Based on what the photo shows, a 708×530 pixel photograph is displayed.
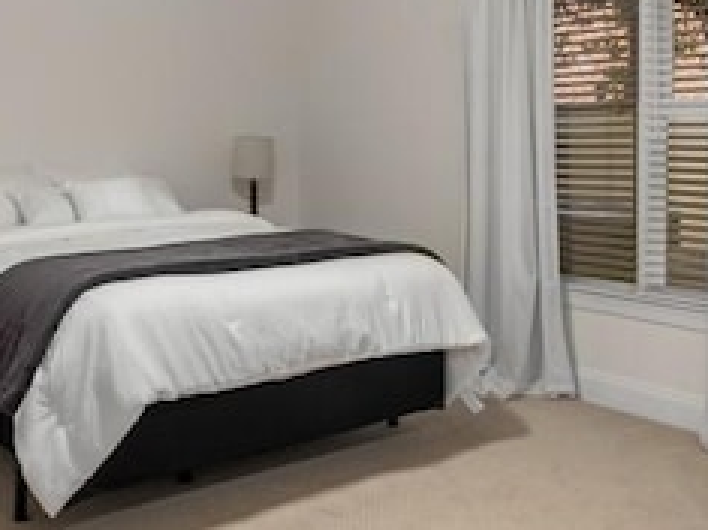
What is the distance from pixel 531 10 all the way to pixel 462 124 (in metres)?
0.73

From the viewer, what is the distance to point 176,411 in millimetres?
3135

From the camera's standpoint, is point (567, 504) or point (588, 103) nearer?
point (567, 504)

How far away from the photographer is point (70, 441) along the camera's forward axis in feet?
9.41

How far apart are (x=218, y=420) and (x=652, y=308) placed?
2016 millimetres

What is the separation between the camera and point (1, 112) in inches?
185

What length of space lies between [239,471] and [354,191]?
2.37 m

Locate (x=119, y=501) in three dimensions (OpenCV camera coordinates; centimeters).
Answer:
(-78, 76, 328)

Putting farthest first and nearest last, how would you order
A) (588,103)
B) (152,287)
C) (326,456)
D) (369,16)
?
1. (369,16)
2. (588,103)
3. (326,456)
4. (152,287)

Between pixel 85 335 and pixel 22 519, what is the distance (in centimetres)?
64

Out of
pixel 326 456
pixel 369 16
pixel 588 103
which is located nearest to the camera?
pixel 326 456

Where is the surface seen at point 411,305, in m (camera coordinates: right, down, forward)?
(0.20, 0.13, 3.68)

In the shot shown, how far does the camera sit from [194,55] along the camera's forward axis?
540 centimetres

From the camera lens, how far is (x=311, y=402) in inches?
138

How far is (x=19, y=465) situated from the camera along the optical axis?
2.90 m

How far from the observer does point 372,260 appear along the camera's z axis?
12.2 feet

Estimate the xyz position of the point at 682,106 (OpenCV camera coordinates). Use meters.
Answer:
(1.37, -0.68, 4.12)

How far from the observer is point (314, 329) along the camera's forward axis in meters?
3.38

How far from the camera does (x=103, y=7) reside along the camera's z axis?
5004 millimetres

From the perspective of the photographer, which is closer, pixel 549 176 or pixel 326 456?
pixel 326 456

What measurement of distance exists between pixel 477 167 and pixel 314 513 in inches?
81.3

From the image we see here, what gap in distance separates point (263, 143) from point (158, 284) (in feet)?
8.00

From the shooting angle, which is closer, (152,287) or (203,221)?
(152,287)
